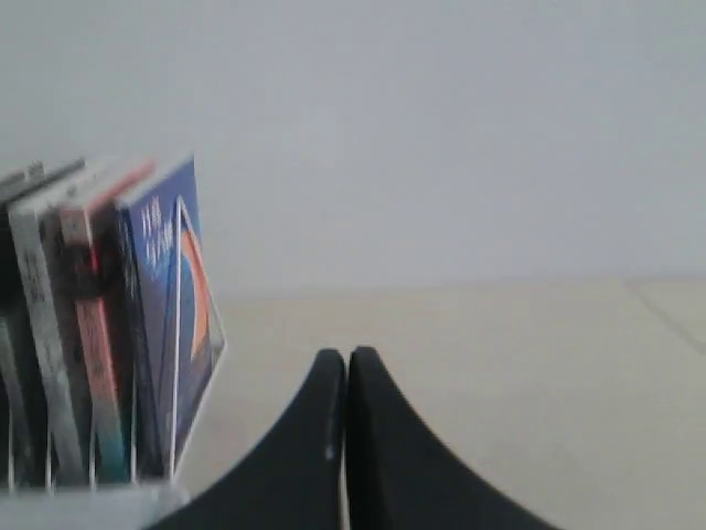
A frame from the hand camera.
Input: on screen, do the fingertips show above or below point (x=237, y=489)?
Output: above
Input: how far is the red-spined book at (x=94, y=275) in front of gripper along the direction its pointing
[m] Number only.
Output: 0.244
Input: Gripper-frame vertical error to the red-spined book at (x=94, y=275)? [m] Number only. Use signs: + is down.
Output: 0.080
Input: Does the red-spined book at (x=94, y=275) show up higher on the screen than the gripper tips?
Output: yes
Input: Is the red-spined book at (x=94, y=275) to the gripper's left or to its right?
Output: left
